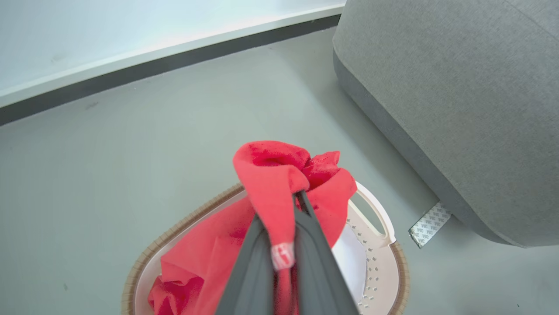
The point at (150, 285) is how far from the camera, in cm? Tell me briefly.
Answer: Somewhere near 24 cm.
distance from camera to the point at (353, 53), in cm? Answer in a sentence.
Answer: The camera is 44 cm from the point at (353, 53).
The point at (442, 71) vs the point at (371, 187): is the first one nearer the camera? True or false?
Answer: true
